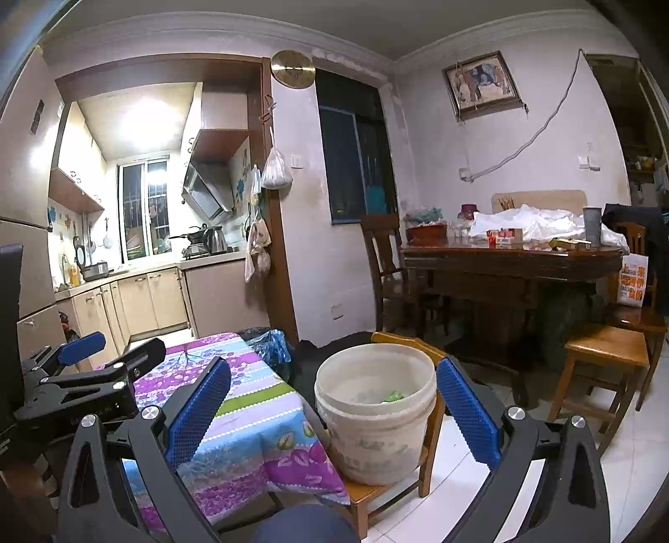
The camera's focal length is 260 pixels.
Question: What's the z-distance of the surface at (313, 180) from the camera?
Answer: 1.54 m.

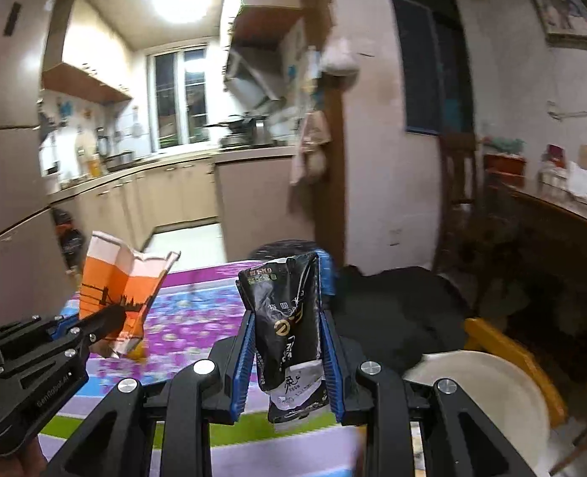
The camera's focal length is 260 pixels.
Question: What's the z-distance of the surface at (200, 324) from the camera?
Answer: 0.45 m.

